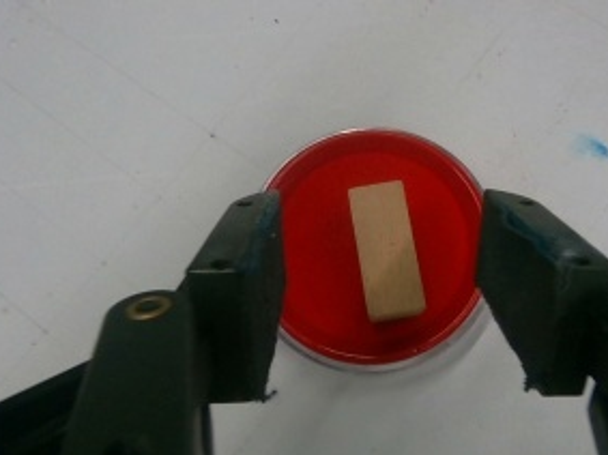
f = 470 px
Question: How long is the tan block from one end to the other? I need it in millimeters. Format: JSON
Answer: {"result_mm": 36}

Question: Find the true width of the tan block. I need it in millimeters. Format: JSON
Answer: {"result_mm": 15}

